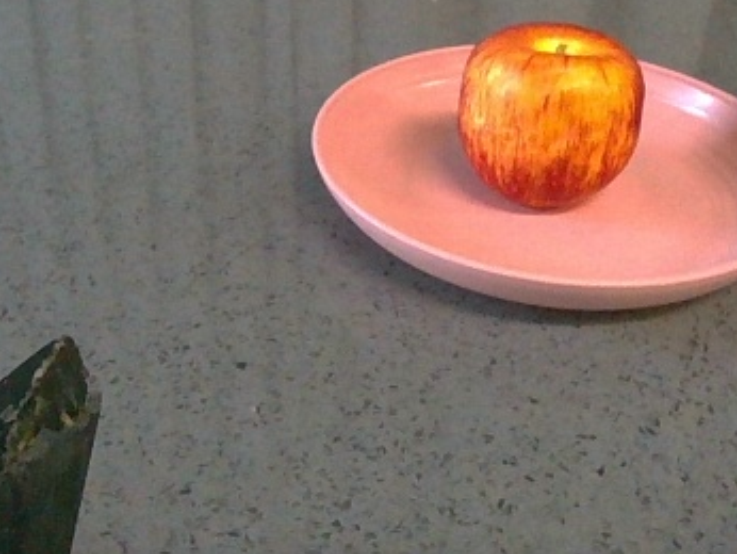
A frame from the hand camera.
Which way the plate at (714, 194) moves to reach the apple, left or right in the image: left.
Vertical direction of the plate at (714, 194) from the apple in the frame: down
